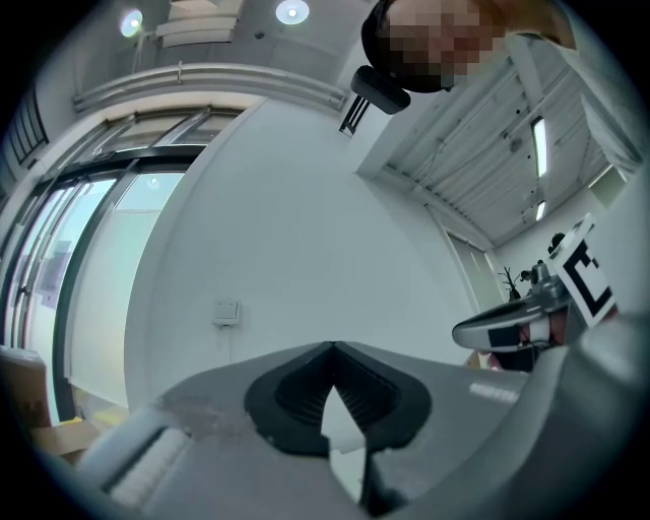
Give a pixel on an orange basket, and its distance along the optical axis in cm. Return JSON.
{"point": null, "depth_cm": null}

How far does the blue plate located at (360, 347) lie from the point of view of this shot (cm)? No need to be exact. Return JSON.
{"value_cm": null}

What's the distance to the switch plate located at (224, 313) from the camera position (cm)? No need to be exact. Return JSON.
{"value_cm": 41}

